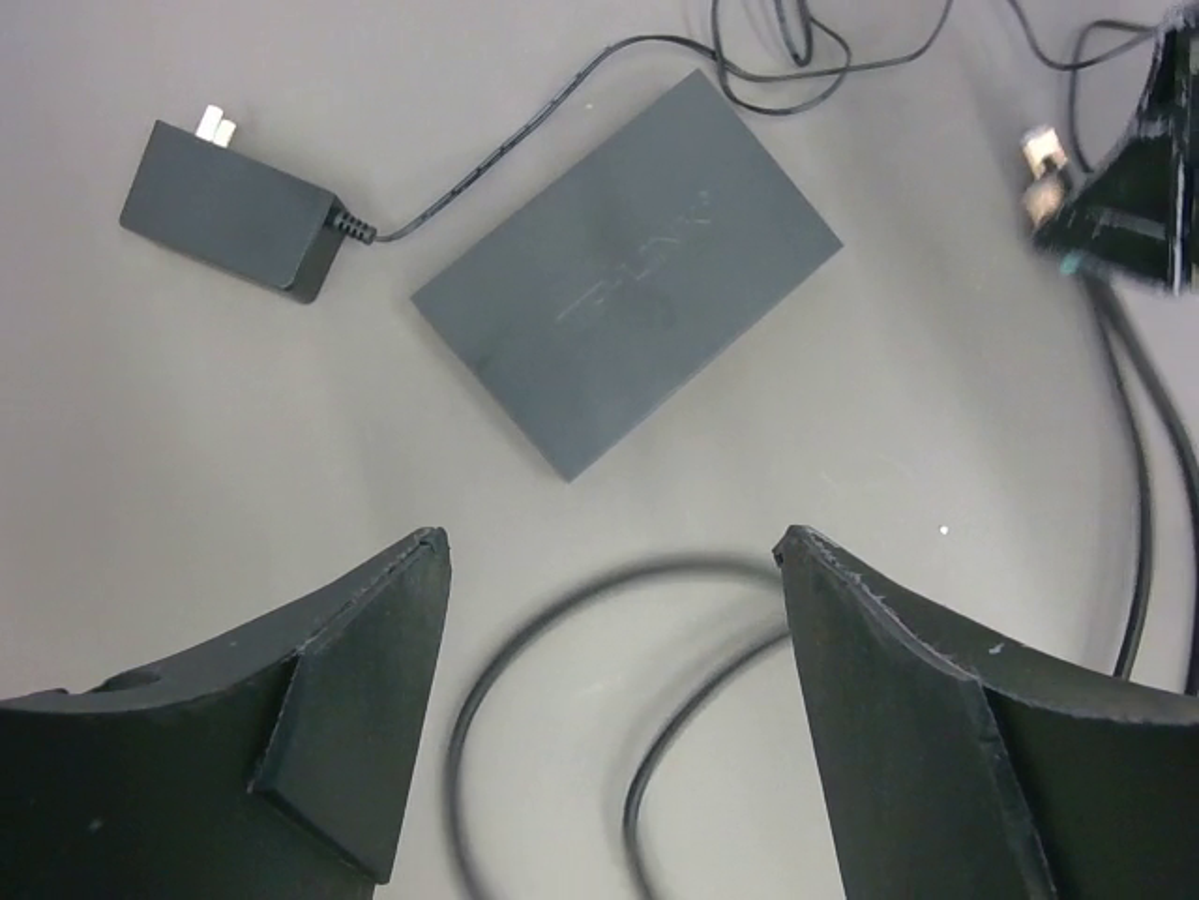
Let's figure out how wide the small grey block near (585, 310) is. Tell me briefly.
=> Maybe 9.9cm.
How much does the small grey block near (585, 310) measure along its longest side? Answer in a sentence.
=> I'd guess 15.8cm.
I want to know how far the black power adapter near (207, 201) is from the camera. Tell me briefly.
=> 28.3cm from the camera.
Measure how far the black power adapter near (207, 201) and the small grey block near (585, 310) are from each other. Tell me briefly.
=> Somewhere around 15.4cm.
